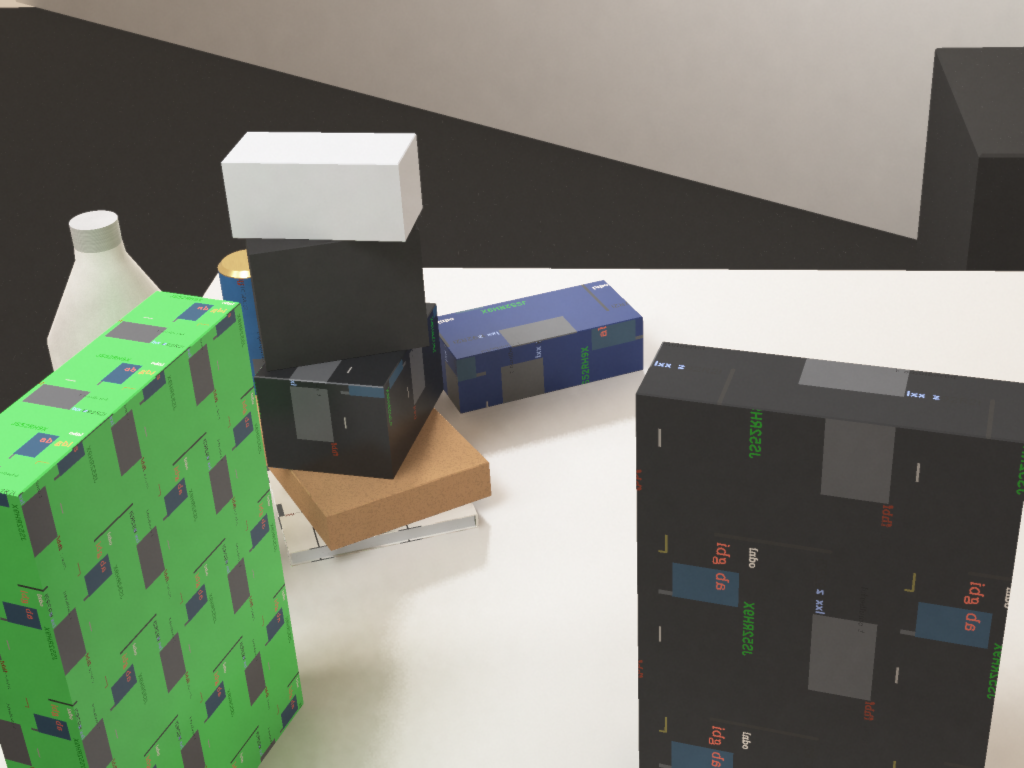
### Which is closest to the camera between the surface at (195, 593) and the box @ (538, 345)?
the surface at (195, 593)

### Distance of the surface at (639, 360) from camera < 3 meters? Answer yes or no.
yes

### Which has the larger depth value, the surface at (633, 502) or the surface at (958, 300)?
the surface at (958, 300)

